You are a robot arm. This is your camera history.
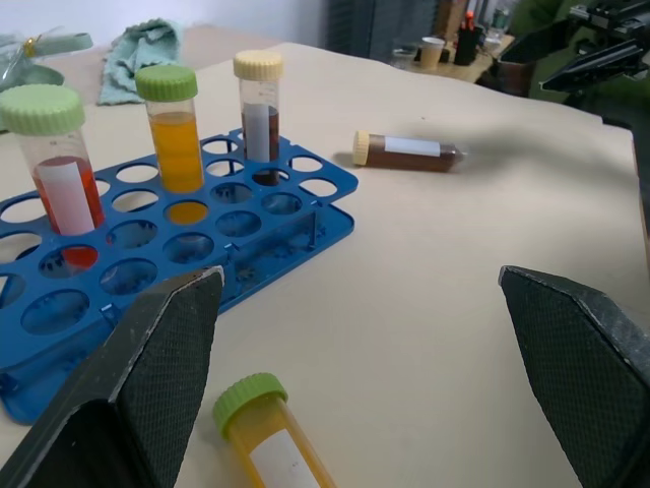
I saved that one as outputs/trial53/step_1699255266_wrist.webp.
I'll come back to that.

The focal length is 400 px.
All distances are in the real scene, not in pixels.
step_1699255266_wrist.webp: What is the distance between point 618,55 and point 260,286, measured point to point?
0.325 m

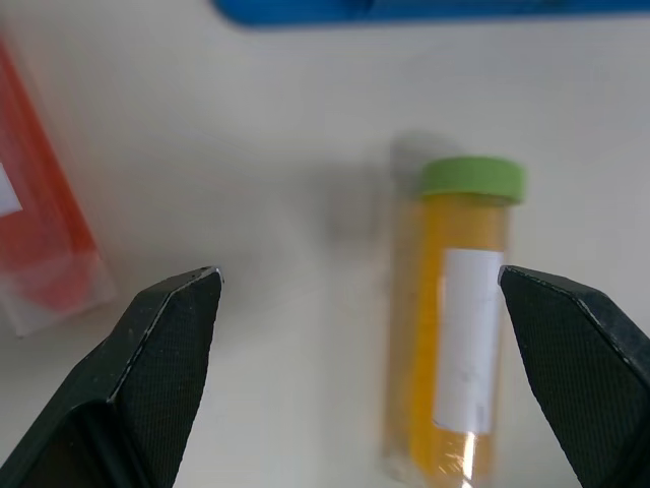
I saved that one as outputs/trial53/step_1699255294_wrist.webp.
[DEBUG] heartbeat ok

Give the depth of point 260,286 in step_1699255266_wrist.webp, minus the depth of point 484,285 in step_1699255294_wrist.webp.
0.135 m

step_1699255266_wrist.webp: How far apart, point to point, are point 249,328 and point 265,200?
0.087 m

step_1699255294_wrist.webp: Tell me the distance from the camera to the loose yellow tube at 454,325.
0.128 m

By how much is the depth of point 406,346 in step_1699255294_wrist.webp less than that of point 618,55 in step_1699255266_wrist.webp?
0.163 m

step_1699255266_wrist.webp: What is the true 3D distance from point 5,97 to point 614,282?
0.386 m

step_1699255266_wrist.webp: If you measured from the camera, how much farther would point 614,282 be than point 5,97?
0.102 m

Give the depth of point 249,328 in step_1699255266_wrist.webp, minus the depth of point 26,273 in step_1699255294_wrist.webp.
0.115 m

